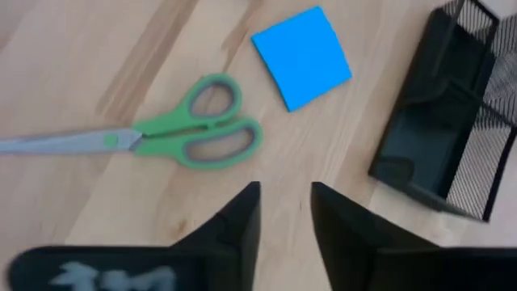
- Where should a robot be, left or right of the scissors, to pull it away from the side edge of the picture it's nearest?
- Right.
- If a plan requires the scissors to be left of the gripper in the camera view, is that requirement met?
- Yes.
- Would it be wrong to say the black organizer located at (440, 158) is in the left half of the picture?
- Yes.
